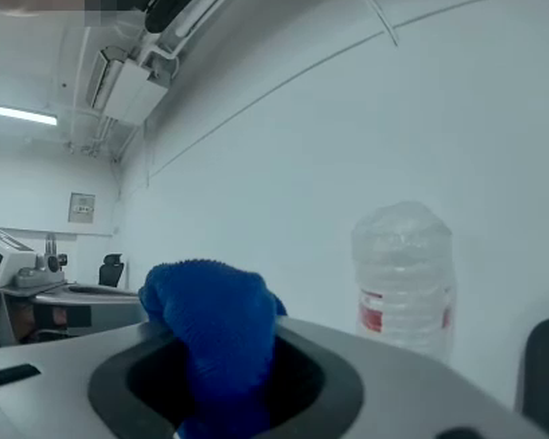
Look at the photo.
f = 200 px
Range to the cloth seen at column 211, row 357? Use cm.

6.9 centimetres.

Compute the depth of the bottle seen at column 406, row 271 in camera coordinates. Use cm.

40.8 centimetres.

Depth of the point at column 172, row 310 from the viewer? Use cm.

7.2 centimetres.

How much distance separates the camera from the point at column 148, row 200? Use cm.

194.2 centimetres.

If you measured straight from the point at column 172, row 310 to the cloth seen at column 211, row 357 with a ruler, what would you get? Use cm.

2.5 centimetres.

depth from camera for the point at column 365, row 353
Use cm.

7.2 centimetres.

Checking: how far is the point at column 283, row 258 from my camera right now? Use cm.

90.8 centimetres.

